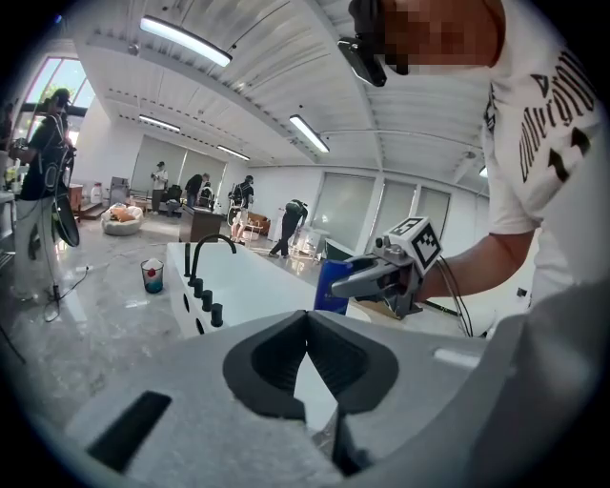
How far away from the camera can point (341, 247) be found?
3.612 metres

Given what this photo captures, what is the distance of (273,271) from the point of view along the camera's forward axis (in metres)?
1.186

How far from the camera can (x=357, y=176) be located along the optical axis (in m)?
3.851

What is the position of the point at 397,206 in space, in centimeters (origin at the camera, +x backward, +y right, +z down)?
(-333.5, 244.4, -91.6)

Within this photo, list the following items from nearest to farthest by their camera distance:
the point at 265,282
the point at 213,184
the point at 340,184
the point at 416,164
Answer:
1. the point at 265,282
2. the point at 416,164
3. the point at 340,184
4. the point at 213,184

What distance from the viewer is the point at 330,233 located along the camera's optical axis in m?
4.333

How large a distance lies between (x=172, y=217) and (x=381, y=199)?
6.716 meters

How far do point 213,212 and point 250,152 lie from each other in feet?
11.722

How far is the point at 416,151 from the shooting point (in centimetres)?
221.2

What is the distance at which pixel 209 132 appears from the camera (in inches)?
132.34

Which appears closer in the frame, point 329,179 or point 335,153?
point 335,153

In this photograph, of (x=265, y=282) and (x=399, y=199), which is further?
(x=399, y=199)

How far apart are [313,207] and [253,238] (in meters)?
2.093

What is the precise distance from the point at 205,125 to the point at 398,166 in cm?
541.8

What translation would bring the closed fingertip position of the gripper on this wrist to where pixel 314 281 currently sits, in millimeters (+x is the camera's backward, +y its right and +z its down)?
(-2709, 179, 762)

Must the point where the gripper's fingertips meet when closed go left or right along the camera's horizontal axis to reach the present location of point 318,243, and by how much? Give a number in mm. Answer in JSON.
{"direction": "right", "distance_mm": 374}

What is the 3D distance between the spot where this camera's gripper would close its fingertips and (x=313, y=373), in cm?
54.6

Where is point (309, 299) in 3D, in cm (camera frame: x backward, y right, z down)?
(-90.9, 3.0, 38.8)

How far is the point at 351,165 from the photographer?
12.101ft

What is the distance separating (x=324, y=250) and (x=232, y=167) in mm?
4649

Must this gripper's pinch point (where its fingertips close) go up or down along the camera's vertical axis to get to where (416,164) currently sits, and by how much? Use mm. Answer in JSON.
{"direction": "up", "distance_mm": 1879}

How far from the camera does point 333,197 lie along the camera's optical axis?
14.068 ft

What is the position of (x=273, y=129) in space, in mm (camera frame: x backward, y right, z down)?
(-2718, -713, -2529)

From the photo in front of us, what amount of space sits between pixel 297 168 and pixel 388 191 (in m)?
2.998

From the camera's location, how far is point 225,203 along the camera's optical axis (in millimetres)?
5068

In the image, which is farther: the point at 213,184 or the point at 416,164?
the point at 213,184

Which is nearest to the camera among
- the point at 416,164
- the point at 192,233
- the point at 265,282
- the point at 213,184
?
the point at 265,282
